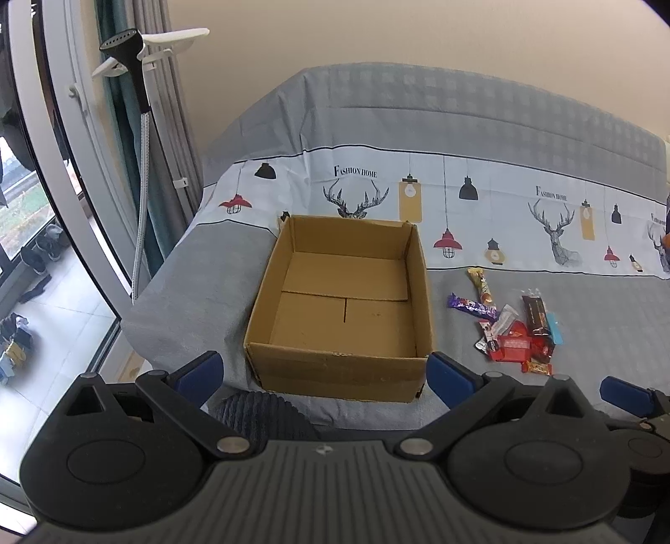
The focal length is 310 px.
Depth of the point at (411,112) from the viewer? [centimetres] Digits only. 74.8
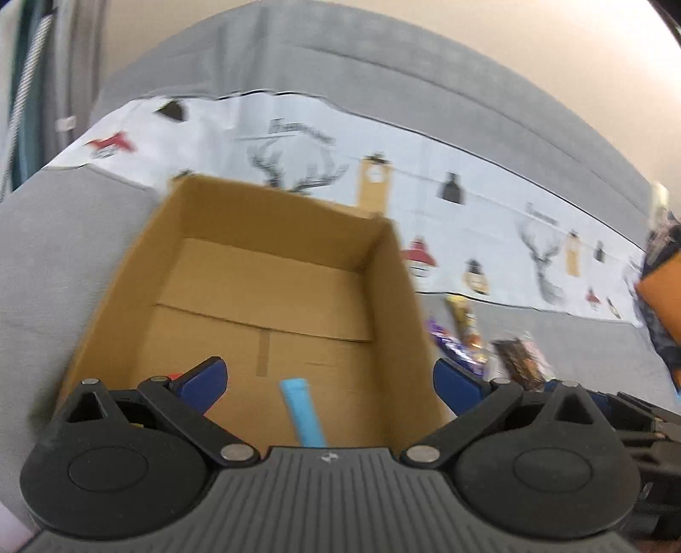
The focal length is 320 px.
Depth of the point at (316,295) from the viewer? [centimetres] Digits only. 42.2
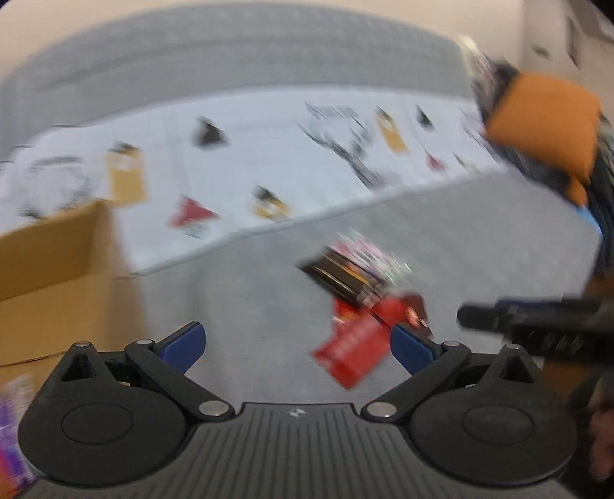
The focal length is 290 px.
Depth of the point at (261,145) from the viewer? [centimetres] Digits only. 52.3
